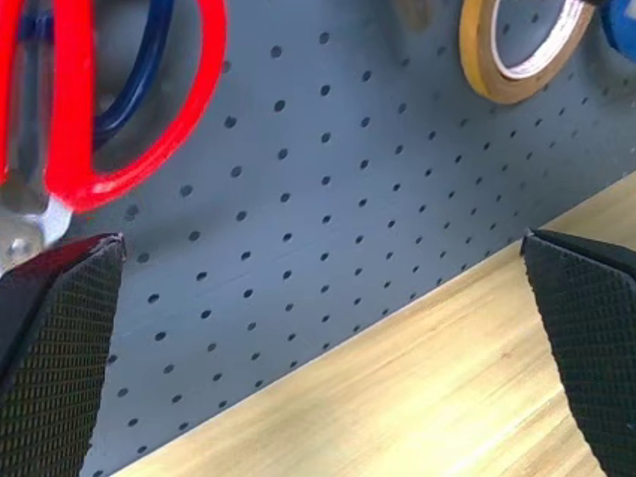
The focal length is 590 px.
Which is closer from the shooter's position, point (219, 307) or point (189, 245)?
point (189, 245)

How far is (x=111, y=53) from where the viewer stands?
190 millimetres

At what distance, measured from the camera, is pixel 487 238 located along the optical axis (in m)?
0.409

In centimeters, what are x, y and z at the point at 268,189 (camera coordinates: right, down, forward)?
(-2.3, -2.3, 27.0)

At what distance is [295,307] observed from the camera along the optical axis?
329 millimetres

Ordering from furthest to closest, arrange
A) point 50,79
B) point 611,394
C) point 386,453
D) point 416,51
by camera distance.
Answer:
point 386,453
point 416,51
point 50,79
point 611,394

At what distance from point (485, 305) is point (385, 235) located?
98mm

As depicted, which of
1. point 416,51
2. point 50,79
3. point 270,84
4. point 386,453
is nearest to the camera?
point 50,79

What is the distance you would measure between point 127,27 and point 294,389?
9.07 inches

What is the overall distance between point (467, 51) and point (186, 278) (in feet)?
0.572

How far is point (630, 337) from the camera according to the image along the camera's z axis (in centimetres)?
8.0

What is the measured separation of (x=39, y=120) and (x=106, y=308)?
9.1 cm

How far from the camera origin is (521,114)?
13.90 inches

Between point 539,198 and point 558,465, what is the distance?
0.181 metres

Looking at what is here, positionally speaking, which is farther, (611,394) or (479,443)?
(479,443)

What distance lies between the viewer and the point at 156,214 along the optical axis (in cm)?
24.0

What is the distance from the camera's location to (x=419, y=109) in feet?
0.983

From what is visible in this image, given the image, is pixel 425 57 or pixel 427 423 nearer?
pixel 425 57

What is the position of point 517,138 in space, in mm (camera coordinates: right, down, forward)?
(120, -61, 364)

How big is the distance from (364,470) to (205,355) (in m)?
0.100

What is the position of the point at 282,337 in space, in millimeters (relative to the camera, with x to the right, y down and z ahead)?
(-20, 55, 336)

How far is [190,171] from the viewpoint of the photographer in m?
0.238

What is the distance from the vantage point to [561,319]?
0.098 metres
